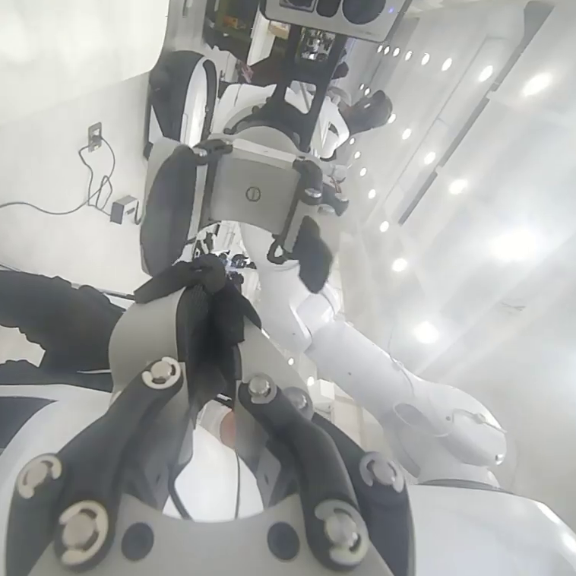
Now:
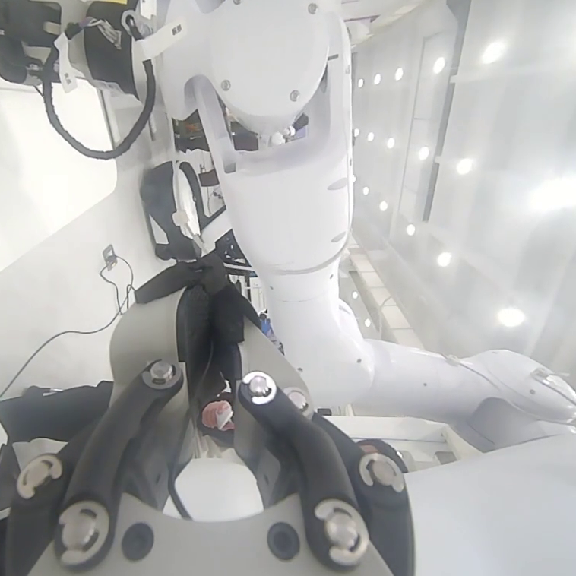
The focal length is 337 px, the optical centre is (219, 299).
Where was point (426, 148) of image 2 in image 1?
[434, 154]
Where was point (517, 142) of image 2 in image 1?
[510, 184]
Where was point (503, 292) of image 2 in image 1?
[431, 311]
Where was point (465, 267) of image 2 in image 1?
[411, 278]
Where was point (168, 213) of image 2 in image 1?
[173, 113]
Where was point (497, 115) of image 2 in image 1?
[507, 150]
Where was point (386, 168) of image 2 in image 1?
[390, 157]
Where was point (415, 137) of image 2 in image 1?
[429, 138]
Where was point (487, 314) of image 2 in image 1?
[410, 323]
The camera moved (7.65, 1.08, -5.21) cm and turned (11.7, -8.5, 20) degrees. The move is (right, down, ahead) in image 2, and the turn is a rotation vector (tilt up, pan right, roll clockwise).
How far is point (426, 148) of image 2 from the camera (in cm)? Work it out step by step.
In image 1: (434, 154)
Lens distortion: small
With the camera's turn undone = (434, 154) rotated by (-11.7, 8.5, -20) degrees = (433, 147)
Disparity in x = 433 - 426 = 7 px, too small to triangulate
Estimated depth: about 534.6 cm
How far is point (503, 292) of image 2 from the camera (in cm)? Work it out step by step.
In image 1: (431, 311)
Lens distortion: small
With the camera's turn undone = (431, 311) rotated by (-11.7, 8.5, -20) degrees = (512, 293)
Disparity in x = 512 - 503 = 9 px, too small to triangulate
Estimated depth: about 434.7 cm
